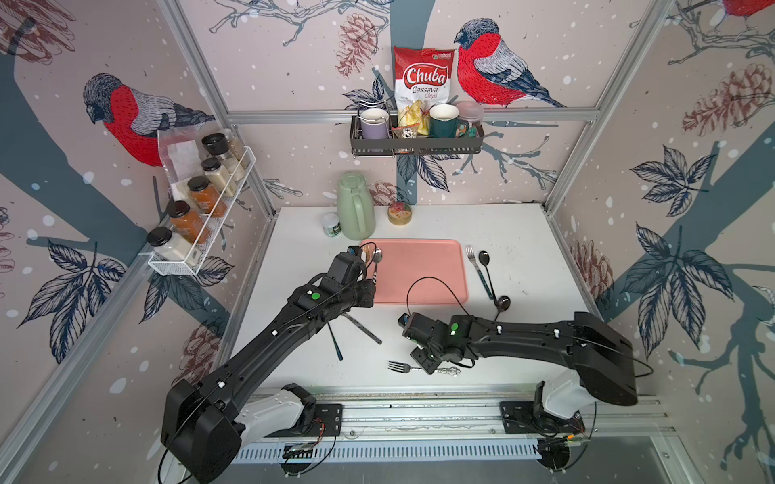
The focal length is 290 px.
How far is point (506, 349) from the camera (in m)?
0.522
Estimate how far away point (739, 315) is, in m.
0.591
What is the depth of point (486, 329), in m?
0.554
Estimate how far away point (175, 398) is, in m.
0.396
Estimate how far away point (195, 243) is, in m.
0.660
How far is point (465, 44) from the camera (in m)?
0.831
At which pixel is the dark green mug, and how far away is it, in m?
(444, 122), 0.810 m
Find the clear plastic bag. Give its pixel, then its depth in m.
(181, 148), 0.708 m
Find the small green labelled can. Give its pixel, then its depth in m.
(331, 226), 1.109 m
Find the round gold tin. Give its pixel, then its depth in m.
(399, 213), 1.173 m
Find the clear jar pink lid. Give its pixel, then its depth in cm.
(472, 111), 86.3 cm
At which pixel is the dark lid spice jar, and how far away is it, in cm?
(216, 144), 79.7 cm
